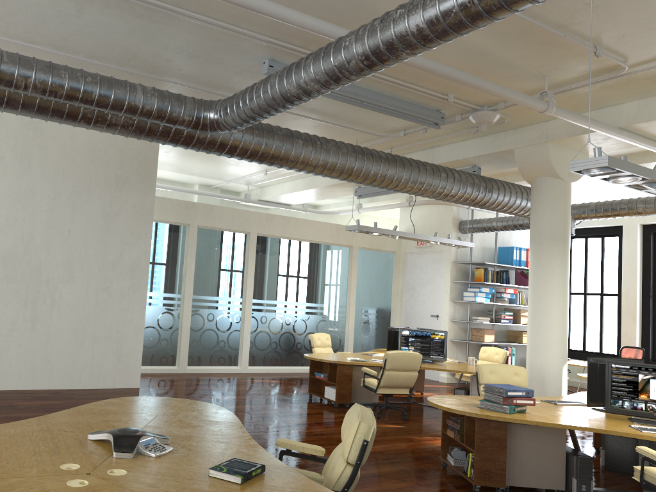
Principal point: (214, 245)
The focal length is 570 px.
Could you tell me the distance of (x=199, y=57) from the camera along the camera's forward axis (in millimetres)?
6773

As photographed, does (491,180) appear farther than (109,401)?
Yes

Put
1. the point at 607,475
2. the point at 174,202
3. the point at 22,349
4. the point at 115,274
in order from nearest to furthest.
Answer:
1. the point at 607,475
2. the point at 22,349
3. the point at 115,274
4. the point at 174,202

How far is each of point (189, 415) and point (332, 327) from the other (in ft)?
31.8

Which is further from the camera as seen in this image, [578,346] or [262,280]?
[578,346]

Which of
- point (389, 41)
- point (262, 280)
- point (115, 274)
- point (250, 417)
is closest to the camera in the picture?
point (389, 41)

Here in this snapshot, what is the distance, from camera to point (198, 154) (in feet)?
37.8

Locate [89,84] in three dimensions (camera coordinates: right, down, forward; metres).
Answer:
(-1.18, -1.53, 5.38)

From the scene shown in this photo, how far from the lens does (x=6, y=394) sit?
8119 mm

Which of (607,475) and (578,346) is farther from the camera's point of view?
(578,346)

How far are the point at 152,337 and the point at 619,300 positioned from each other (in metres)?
11.1

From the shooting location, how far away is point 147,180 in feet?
31.7

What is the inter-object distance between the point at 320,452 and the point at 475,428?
8.23ft

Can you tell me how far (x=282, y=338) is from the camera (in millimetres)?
12787

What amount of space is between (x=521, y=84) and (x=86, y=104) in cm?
516

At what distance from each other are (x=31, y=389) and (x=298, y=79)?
6.33 metres

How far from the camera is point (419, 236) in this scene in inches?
400

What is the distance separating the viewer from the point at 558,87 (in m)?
6.87

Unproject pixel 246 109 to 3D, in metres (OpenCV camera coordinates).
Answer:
(0.31, -1.31, 5.47)

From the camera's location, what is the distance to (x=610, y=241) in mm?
18617

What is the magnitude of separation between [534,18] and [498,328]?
33.7 feet

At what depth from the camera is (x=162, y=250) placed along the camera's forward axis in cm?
1147

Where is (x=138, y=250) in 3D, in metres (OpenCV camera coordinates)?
(-1.27, 0.08, 9.53)
